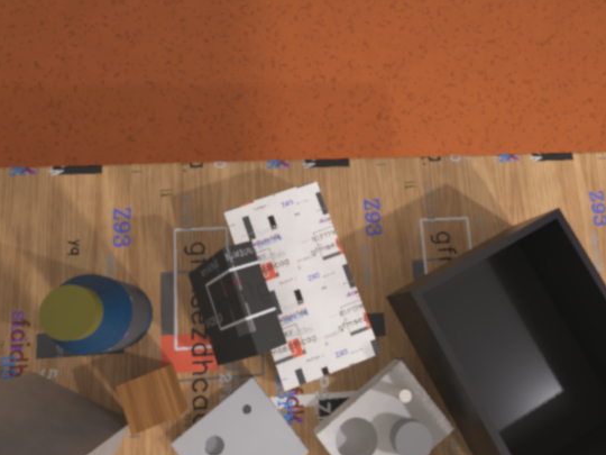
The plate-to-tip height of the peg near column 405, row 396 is 3.4 centimeters.
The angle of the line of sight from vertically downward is 11 degrees.
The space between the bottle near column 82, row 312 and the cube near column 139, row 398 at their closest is 2.3 centimeters.
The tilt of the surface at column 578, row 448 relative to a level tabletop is 90 degrees.
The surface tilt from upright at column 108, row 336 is 26 degrees.
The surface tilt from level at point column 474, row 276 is 0 degrees.
